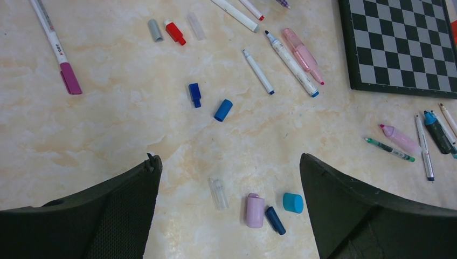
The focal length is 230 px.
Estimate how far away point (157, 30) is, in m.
0.328
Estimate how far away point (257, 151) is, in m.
0.353
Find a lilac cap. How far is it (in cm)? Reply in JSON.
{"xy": [67, 74], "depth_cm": 28.2}
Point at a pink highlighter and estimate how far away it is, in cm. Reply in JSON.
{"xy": [303, 56], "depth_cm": 39.9}
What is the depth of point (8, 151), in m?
0.258
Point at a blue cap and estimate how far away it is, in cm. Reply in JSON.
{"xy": [226, 106], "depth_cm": 33.5}
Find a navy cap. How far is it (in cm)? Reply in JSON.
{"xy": [195, 95], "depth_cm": 32.6}
